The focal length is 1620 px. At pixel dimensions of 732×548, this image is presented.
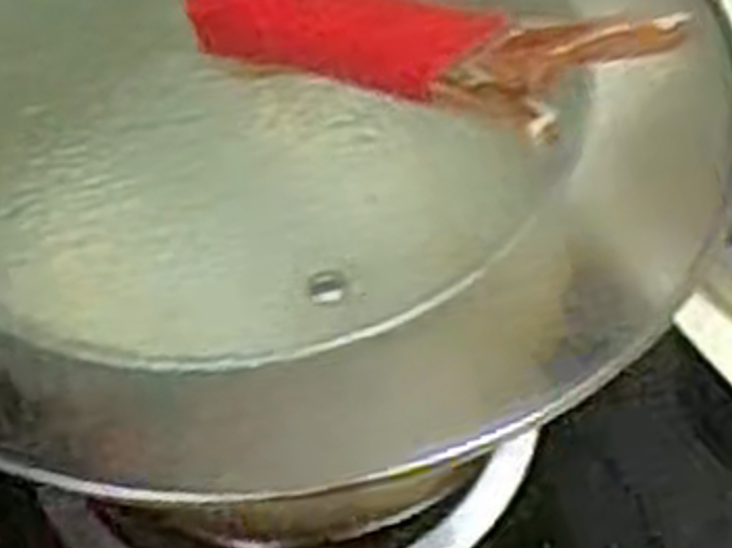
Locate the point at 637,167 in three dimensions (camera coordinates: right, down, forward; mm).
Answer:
(129, -51, 770)

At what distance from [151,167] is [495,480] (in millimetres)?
237

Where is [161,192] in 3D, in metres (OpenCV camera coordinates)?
(-0.065, -0.026, 0.534)

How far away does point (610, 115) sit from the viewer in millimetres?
768

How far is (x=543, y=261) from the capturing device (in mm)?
643

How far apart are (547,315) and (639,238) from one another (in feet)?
0.459

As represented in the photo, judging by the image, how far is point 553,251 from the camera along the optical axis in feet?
2.109

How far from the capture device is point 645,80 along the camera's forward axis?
2.499 feet

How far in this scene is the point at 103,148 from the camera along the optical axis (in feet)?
1.788

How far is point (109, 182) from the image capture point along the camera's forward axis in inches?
21.15

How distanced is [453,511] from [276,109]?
22.6cm

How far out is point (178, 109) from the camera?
549mm

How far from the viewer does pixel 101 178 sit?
0.539 meters

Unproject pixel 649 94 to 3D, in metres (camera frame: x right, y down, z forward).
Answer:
(0.134, -0.085, 0.766)

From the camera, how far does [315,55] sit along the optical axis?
1.762ft
